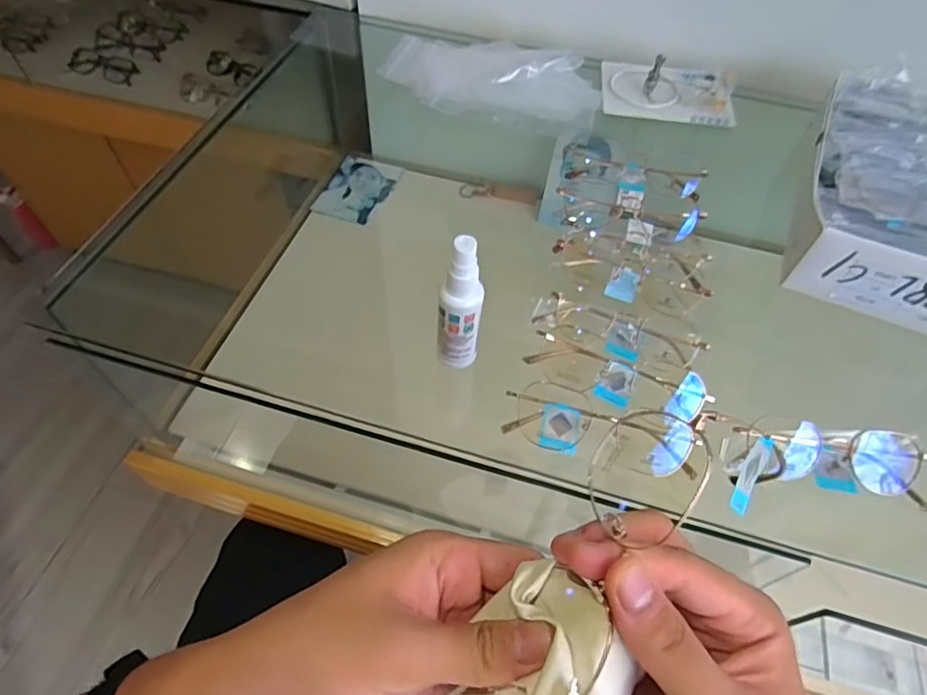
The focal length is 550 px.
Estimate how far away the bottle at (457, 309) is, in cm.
36.7
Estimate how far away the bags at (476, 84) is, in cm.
61.8
